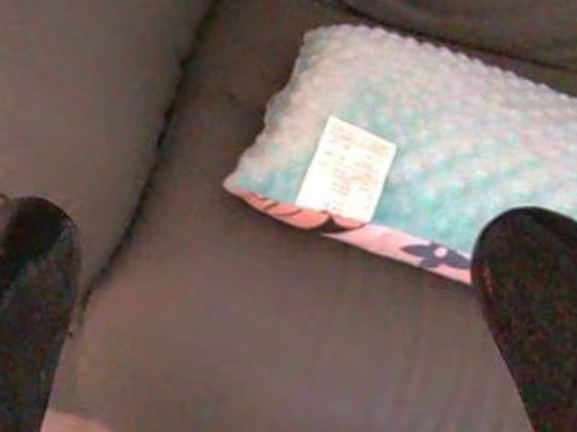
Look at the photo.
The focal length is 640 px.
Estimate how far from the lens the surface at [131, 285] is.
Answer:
roughly 0.41 m
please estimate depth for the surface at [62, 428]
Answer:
roughly 0.76 m
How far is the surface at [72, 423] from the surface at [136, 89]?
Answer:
roughly 0.53 m
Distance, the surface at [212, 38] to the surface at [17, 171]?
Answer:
roughly 0.32 m
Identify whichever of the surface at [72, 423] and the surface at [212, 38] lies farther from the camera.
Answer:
the surface at [72, 423]
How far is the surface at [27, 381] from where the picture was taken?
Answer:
roughly 0.08 m
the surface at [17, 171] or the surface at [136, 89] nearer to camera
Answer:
the surface at [17, 171]
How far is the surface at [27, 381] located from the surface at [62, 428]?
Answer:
roughly 0.77 m
